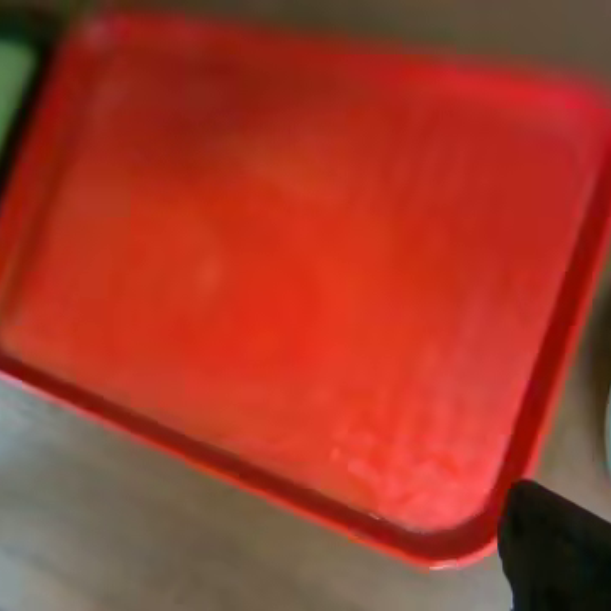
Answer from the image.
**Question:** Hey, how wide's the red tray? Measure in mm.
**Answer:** 414 mm

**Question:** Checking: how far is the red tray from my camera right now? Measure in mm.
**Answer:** 378 mm

